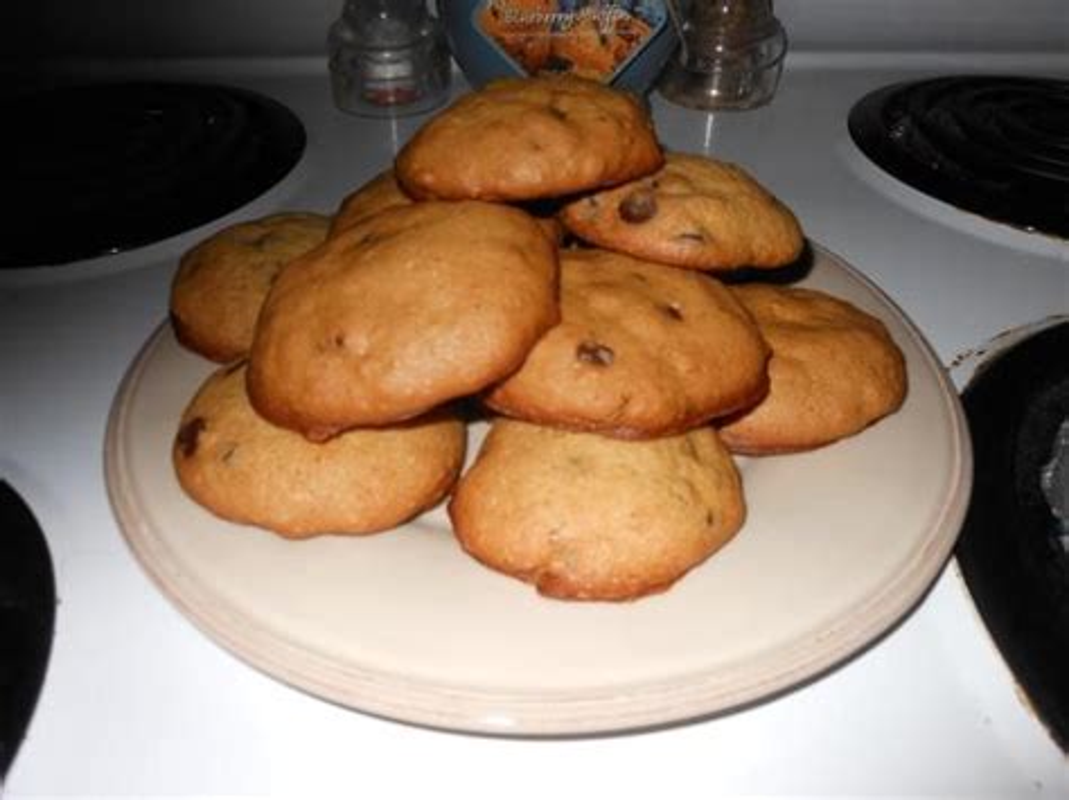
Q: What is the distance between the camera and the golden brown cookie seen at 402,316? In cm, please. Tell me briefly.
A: About 34.9 centimetres from the camera.
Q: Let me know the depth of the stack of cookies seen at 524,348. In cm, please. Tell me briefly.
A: Looks like 34.9 centimetres.
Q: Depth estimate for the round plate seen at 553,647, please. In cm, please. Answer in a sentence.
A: The round plate seen at 553,647 sits about 32.1 centimetres away.
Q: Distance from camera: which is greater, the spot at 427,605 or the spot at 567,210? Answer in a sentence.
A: That would be the spot at 567,210.
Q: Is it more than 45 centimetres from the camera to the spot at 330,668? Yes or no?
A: No.
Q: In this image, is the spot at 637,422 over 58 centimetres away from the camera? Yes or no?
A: No.
